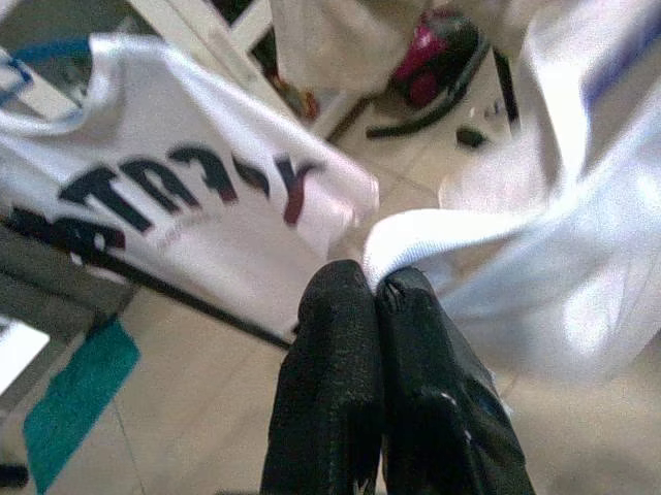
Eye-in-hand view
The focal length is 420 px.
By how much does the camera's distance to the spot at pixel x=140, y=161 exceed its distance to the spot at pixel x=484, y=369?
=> The gap is 365 mm.
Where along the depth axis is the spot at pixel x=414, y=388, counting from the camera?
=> Looks like 60 mm.
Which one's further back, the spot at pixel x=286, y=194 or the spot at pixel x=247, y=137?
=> Farther: the spot at pixel x=286, y=194
